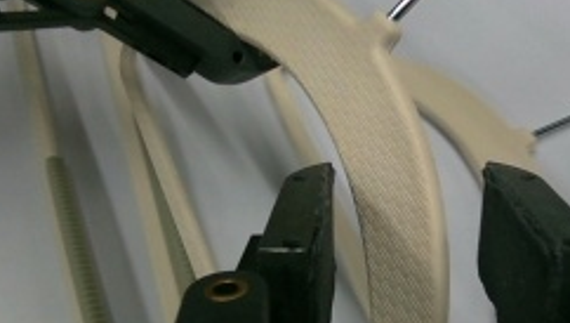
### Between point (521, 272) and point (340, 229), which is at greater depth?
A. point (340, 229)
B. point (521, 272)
A

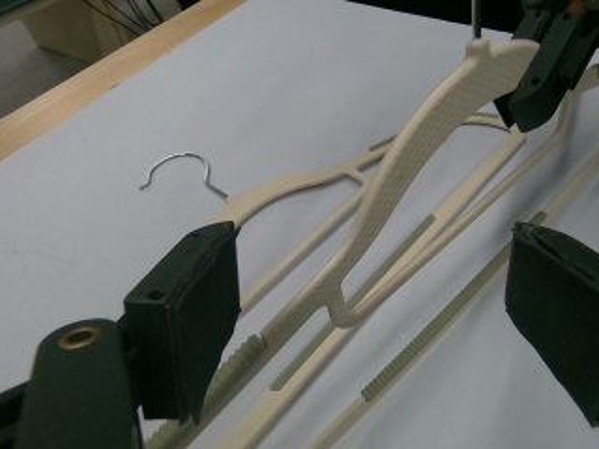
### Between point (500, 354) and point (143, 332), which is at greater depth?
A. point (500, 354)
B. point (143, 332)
A

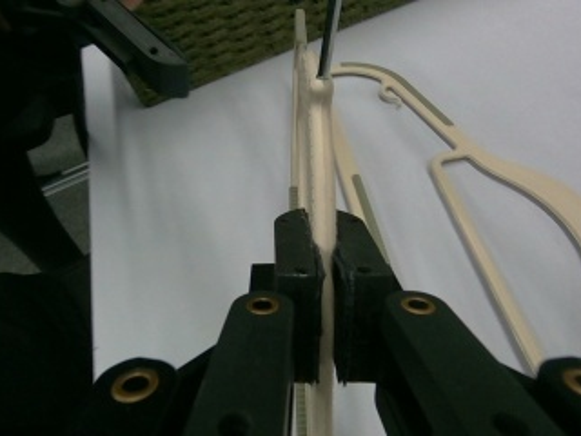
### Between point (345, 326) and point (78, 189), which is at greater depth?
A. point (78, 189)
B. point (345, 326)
A

